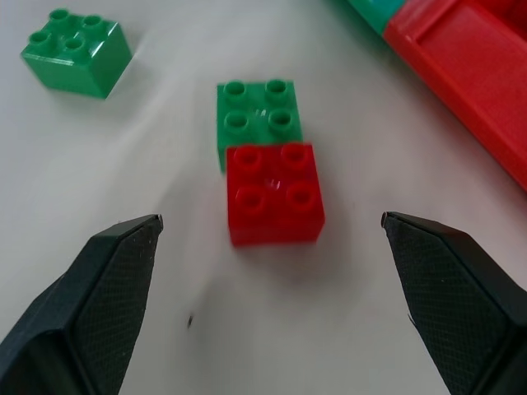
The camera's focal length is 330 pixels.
Which way the red block located at 273,189 moves to reach the green block located at 79,53, left or right in the image: left.
Considering only the image's vertical axis, the way the green block located at 79,53 lies from the red block located at 273,189 is up.
